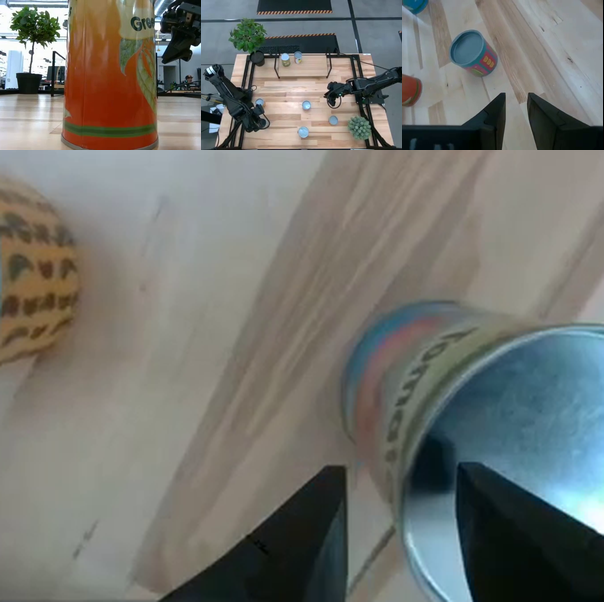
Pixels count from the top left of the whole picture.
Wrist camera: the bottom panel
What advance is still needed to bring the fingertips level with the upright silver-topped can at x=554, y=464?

0.4 inches

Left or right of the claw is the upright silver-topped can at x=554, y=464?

Right

